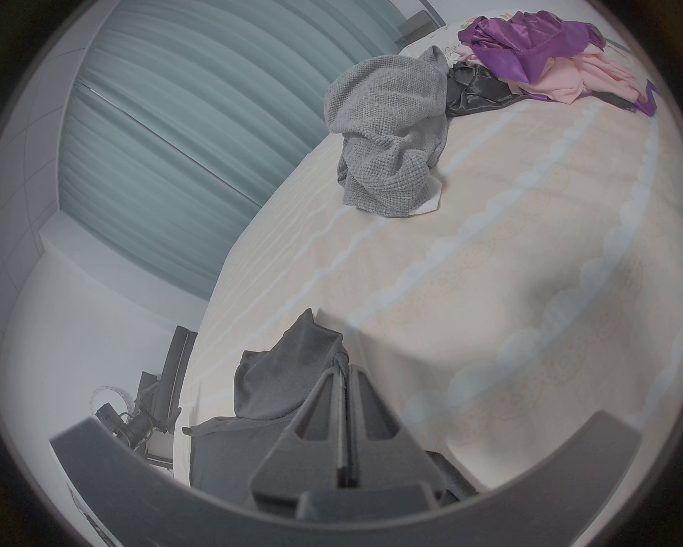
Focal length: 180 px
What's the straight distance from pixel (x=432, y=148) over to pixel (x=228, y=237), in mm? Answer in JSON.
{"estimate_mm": 1817}
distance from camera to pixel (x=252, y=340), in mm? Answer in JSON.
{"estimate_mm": 271}
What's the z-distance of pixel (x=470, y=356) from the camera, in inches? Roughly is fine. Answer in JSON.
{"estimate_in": 3}
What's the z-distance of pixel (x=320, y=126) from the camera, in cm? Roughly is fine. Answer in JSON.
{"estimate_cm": 102}
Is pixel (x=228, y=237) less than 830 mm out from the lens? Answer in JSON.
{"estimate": false}
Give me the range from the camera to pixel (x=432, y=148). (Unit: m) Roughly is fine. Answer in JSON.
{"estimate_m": 0.16}
